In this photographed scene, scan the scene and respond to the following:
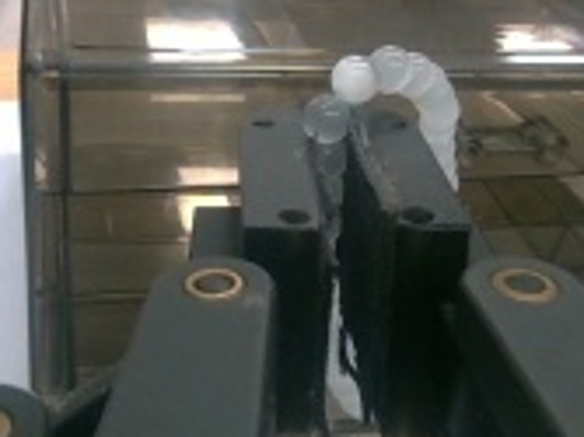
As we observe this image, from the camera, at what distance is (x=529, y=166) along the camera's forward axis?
21.0 centimetres

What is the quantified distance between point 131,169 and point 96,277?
0.034m

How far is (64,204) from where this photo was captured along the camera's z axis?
0.178 metres

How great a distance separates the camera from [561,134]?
0.677 feet

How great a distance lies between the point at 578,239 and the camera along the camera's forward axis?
0.234m

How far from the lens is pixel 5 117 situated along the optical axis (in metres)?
0.339

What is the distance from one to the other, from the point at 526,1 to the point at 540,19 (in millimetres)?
14

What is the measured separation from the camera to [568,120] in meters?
0.204

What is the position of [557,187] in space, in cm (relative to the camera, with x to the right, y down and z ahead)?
(7.4, -0.9, 21.8)

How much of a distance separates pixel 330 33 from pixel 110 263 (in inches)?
3.22

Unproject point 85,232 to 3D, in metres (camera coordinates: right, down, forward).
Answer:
(-0.051, 0.003, 0.184)

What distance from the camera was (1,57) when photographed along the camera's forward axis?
1.352 ft

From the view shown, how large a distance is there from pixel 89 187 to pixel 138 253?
0.080ft

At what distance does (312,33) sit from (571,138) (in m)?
0.076

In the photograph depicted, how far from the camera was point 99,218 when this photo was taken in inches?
7.21

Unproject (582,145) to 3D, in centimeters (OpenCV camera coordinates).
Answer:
(7.9, -2.0, 21.1)

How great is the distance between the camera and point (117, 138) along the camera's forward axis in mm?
171

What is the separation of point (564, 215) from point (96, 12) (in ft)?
0.472
